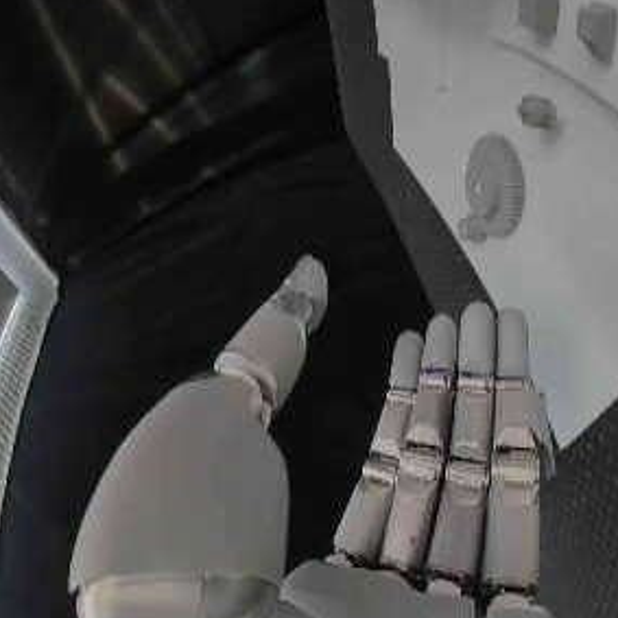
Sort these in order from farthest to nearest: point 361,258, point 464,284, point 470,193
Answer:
point 361,258 → point 464,284 → point 470,193

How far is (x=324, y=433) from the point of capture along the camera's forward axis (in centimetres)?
64.9

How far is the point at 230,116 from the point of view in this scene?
49.75 inches

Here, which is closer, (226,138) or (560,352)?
(560,352)

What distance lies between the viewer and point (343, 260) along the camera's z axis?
0.988m

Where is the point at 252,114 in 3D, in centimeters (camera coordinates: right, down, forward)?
(-25.7, -72.7, 127.7)

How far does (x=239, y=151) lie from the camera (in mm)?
1373

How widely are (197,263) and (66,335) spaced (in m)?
0.824

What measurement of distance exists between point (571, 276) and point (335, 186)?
1.166 m

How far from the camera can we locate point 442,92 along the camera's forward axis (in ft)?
0.807

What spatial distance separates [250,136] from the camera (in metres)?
1.337

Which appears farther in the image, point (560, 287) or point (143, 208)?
point (143, 208)

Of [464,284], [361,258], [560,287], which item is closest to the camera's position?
[560,287]

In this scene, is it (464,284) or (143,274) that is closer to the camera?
(464,284)

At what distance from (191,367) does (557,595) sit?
0.971 m

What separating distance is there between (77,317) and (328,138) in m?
1.447

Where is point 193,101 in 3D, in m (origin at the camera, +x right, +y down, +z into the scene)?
(-0.507, -0.767, 1.189)

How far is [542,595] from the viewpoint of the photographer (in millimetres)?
164

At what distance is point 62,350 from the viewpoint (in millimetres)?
1177

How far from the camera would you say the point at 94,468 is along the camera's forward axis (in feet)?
2.622

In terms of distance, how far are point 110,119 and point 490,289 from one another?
1566mm

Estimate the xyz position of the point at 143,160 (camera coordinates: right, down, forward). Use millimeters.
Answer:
(-799, -618, 1287)

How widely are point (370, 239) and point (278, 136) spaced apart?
2.218 ft
